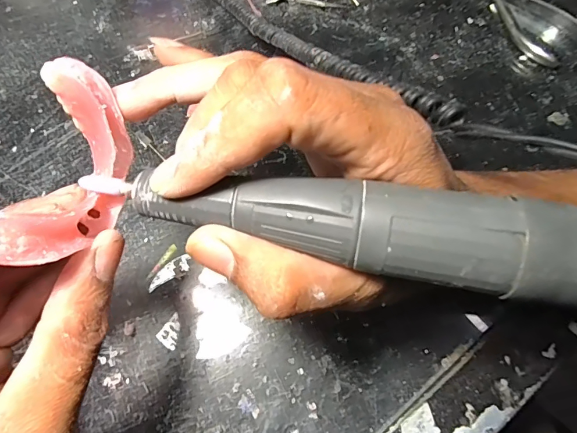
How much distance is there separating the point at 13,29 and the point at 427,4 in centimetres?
32.9

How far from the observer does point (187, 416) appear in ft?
0.690

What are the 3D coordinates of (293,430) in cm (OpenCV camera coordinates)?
(0.1, 10.4, 21.2)

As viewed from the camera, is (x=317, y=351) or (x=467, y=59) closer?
(x=317, y=351)

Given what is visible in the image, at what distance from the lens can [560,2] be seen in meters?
0.317

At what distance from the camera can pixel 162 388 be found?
21.3 centimetres

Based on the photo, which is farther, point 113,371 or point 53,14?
point 53,14

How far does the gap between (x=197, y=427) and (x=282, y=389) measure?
1.82 inches

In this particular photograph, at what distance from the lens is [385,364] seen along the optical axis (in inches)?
8.86

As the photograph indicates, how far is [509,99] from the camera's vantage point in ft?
0.931

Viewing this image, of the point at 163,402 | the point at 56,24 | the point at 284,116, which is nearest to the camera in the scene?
the point at 284,116

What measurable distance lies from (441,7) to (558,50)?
90mm

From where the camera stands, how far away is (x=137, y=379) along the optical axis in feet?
0.700

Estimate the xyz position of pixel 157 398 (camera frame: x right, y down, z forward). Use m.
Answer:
(-0.068, 0.092, 0.211)

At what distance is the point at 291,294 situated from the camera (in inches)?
4.49

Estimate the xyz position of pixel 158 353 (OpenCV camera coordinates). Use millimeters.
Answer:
(-71, 72, 218)

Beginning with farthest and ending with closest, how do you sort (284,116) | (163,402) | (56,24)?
(56,24)
(163,402)
(284,116)

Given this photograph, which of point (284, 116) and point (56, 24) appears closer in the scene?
point (284, 116)

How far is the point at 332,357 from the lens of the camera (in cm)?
22.5

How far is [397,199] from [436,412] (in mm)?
156

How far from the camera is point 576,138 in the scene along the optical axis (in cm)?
27.9

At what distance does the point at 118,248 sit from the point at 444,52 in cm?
27.2
